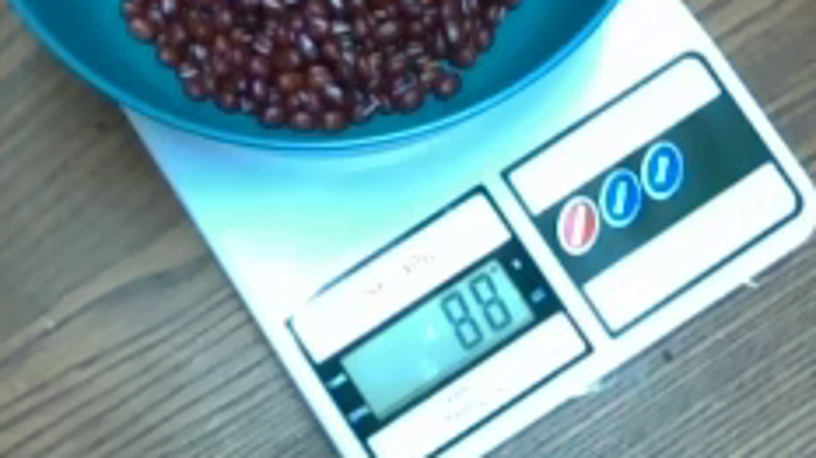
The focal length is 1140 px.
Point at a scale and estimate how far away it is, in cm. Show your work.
Position in the image: (464, 267)
Edge pixels: (257, 318), (706, 38)
Size in the image = √((706 − 257)² + (318 − 38)²) = 529 px
True size ≈ 15.1 cm
Distance from the camera = focal length × true size ÷ size in the image = 1140 × 15.1 ÷ 529 = 32.5 cm
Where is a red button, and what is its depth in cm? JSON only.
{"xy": [579, 218], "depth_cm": 31.9}
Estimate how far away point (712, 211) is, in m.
0.319
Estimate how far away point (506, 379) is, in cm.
31.3
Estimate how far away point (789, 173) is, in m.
0.320
